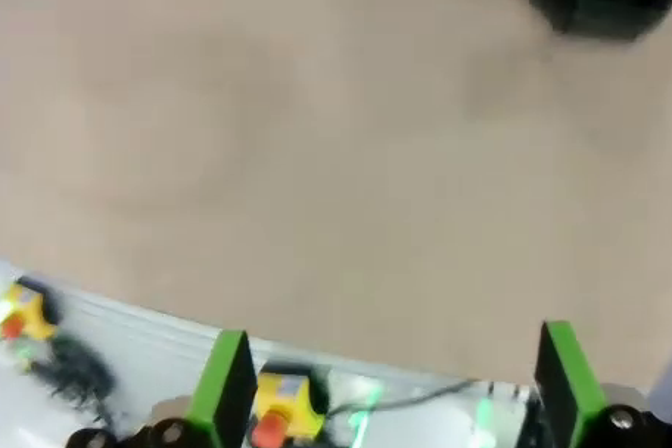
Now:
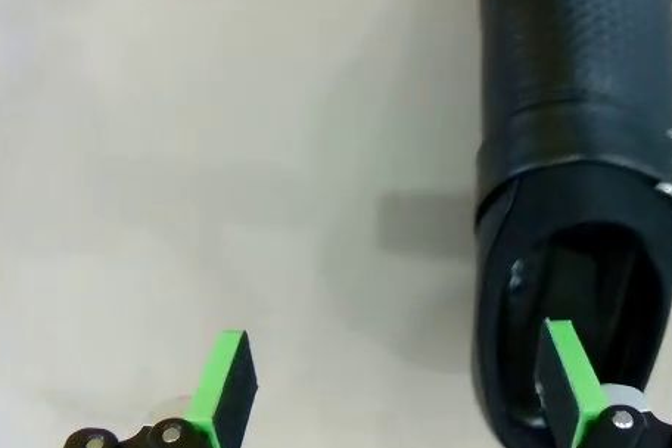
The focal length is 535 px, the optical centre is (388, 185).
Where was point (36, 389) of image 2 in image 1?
[65, 115]
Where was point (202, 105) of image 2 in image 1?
out of view
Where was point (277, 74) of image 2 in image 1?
out of view
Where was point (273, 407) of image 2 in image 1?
[298, 62]
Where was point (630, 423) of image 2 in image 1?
on the gripper
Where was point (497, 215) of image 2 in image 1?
out of view
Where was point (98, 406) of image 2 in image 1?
[124, 110]
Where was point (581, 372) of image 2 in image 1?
on the gripper
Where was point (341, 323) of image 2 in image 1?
out of view
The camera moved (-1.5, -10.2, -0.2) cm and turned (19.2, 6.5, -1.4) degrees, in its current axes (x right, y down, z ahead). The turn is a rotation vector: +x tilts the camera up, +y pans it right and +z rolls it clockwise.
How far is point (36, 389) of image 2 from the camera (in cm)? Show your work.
In image 1: (65, 115)
Lens distortion: too large to triangulate
Estimated depth: about 32.4 cm
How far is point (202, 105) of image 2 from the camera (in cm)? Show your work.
In image 1: out of view, so can't triangulate
Estimated depth: about 25.6 cm
